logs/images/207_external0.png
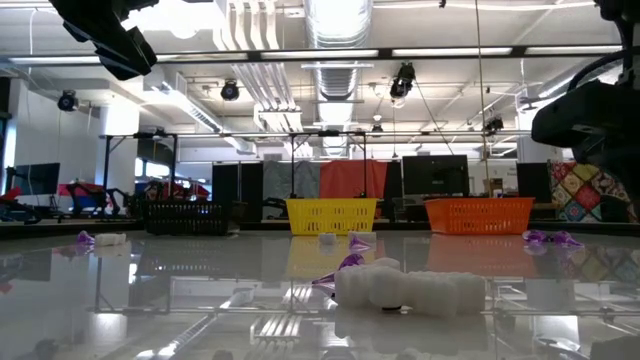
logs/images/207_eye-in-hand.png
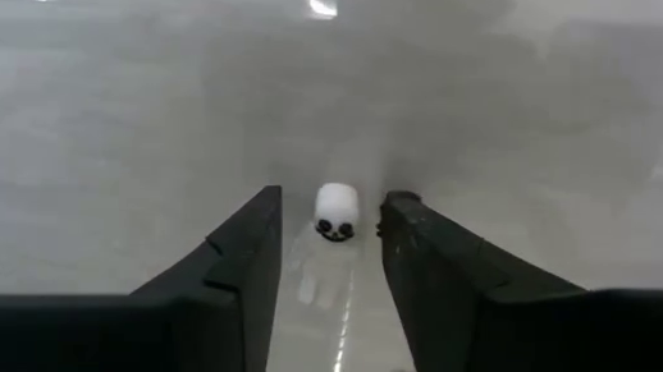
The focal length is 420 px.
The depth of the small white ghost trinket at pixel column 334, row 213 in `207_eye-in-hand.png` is 10.3 cm.
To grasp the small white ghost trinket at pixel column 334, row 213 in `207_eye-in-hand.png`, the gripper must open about 1.1 cm.
